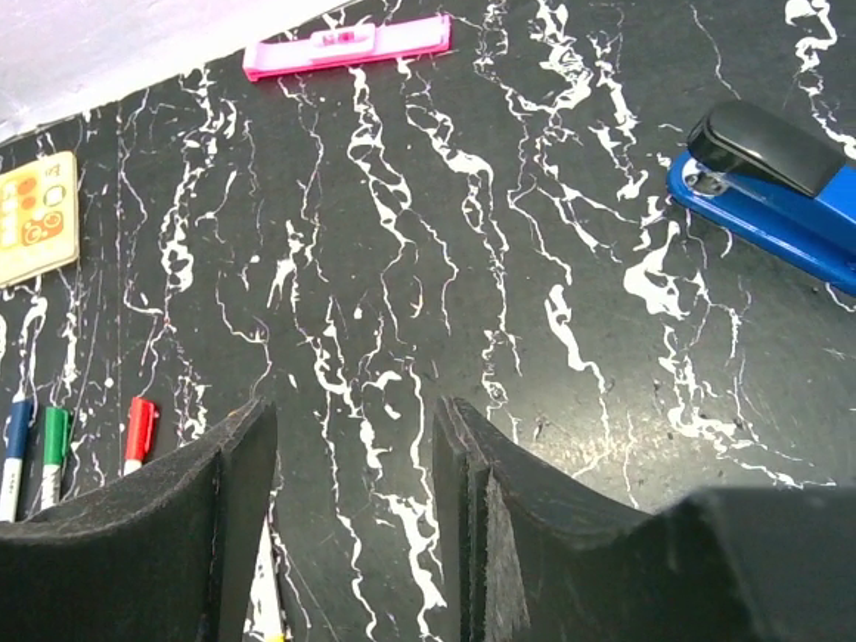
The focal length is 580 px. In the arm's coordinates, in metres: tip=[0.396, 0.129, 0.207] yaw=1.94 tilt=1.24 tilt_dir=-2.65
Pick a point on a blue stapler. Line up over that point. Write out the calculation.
Blue stapler: at (756, 174)
Going straight down, the gripper lands at: (473, 480)
Gap right in the image ≈ 0.154 m
Gap up in the image ≈ 0.135 m
Image right, in the arm's axes = (cos(yaw), sin(yaw)) = (cos(1.94), sin(1.94)) = (-0.361, 0.933)
Image up, in the arm's axes = (-sin(yaw), cos(yaw)) = (-0.933, -0.361)
Move = gap right × image right + gap up × image up = 0.154 × (-0.361, 0.933) + 0.135 × (-0.933, -0.361) = (-0.182, 0.095) m
Goal = tip + move = (0.396, 0.129) + (-0.182, 0.095) = (0.214, 0.224) m
Length of the move = √((-0.182)² + 0.095²) = 0.205 m
Lined up before the move (within 0.02 m)? 0.205 ≥ 0.02, so no
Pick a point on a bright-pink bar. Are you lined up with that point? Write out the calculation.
Bright-pink bar: at (359, 43)
Going straight down, the gripper lands at: (473, 480)
Gap right in the image ≈ -0.061 m
Gap up in the image ≈ 0.311 m
Image right, in the arm's axes = (cos(yaw), sin(yaw)) = (cos(1.94), sin(1.94)) = (-0.361, 0.933)
Image up, in the arm's axes = (-sin(yaw), cos(yaw)) = (-0.933, -0.361)
Move = gap right × image right + gap up × image up = -0.061 × (-0.361, 0.933) + 0.311 × (-0.933, -0.361) = (-0.268, -0.169) m
Goal = tip + move = (0.396, 0.129) + (-0.268, -0.169) = (0.128, -0.040) m
Length of the move = √((-0.268)² + (-0.169)²) = 0.317 m
Lined up (within 0.02 m)? 0.317 ≥ 0.02, so no
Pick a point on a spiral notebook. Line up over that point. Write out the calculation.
Spiral notebook: at (34, 198)
Going straight down, the gripper lands at: (473, 480)
Gap right in the image ≈ -0.341 m
Gap up in the image ≈ 0.236 m
Image right, in the arm's axes = (cos(yaw), sin(yaw)) = (cos(1.94), sin(1.94)) = (-0.361, 0.933)
Image up, in the arm's axes = (-sin(yaw), cos(yaw)) = (-0.933, -0.361)
Move = gap right × image right + gap up × image up = -0.341 × (-0.361, 0.933) + 0.236 × (-0.933, -0.361) = (-0.097, -0.403) m
Goal = tip + move = (0.396, 0.129) + (-0.097, -0.403) = (0.299, -0.274) m
Length of the move = √((-0.097)² + (-0.403)²) = 0.415 m
Lined up before the move (within 0.02 m)? 0.415 ≥ 0.02, so no
